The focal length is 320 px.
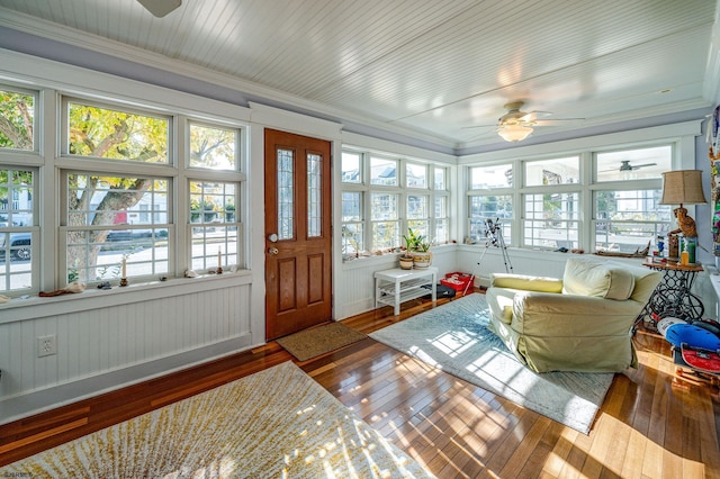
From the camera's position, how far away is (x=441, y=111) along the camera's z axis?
4004 mm

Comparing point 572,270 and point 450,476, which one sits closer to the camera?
point 450,476

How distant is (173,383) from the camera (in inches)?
99.9

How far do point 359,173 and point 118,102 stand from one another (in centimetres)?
268

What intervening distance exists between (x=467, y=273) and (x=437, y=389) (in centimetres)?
354

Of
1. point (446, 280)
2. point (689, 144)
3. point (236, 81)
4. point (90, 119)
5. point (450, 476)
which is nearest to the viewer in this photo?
point (450, 476)

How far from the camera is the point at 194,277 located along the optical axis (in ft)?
9.34

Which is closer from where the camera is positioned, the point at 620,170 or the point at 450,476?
the point at 450,476

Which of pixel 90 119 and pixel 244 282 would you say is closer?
pixel 90 119

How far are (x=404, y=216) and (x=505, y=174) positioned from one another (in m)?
1.91

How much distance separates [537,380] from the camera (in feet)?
8.29

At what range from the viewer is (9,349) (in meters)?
2.09

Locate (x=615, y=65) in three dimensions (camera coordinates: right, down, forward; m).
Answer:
(2.17, -1.48, 2.72)

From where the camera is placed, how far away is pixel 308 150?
3.66 metres

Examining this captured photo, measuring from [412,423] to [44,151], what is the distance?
10.1 ft

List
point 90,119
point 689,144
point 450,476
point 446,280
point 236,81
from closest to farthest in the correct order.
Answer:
point 450,476, point 90,119, point 236,81, point 689,144, point 446,280

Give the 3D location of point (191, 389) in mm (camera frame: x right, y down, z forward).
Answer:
(-1288, 1150, 2457)

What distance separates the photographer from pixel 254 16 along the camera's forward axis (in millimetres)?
2066

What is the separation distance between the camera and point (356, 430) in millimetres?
1988

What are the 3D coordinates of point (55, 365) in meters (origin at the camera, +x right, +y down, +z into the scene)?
(-2.13, 0.89, 2.24)

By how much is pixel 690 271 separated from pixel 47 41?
570cm

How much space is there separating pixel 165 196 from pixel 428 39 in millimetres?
2493

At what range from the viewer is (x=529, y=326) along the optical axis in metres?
2.66
